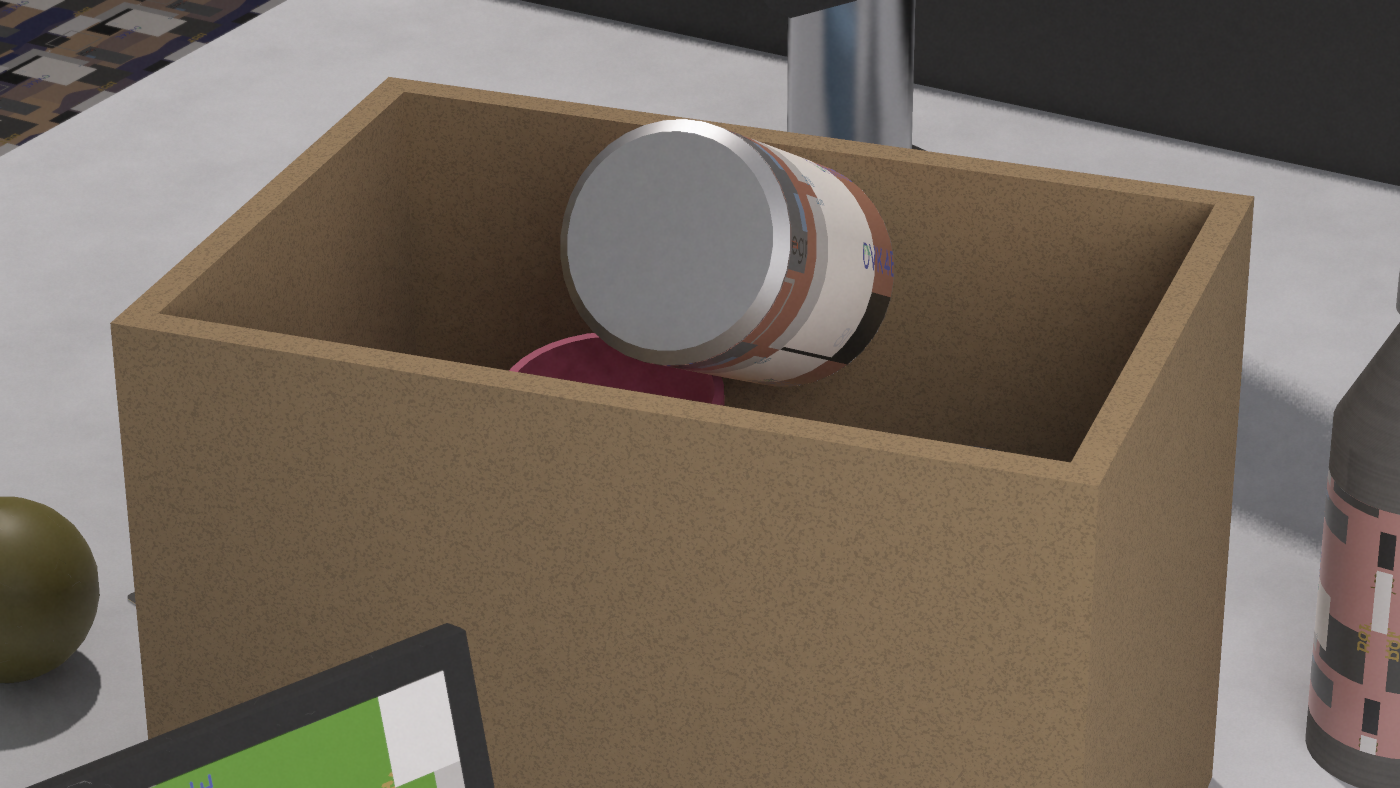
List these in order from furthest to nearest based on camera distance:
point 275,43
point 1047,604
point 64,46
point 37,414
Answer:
point 64,46, point 275,43, point 37,414, point 1047,604

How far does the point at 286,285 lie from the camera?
1.149m

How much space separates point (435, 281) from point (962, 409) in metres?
0.191

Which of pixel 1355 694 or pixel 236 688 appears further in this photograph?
pixel 1355 694

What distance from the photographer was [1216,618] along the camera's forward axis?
119.4 cm

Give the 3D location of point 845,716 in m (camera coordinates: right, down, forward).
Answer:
(0.042, 0.093, 1.032)

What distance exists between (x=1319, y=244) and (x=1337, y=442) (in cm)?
43.9

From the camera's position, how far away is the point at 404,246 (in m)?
1.236

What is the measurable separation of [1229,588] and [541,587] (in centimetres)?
38.9

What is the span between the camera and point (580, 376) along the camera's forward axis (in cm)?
119.0

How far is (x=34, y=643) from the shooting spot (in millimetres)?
1264

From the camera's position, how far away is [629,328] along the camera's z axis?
1.073m

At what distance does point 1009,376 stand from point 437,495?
228mm

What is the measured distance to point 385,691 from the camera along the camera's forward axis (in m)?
0.913

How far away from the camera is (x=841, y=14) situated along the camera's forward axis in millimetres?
1542

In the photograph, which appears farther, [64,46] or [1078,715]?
[64,46]

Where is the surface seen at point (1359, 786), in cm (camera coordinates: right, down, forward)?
(22.6, 13.5, 123.1)

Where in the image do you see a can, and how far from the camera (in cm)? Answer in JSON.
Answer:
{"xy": [725, 256], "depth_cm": 106.3}
